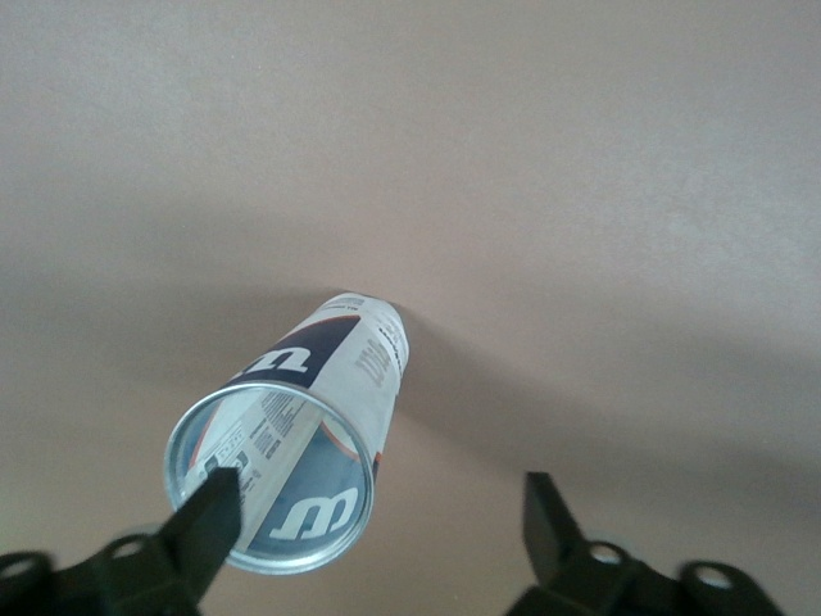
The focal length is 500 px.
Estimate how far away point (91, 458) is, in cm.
41.1
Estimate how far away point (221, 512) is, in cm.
13.6
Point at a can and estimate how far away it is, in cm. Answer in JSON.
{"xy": [300, 420], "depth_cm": 25.5}
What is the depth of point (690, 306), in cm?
35.4
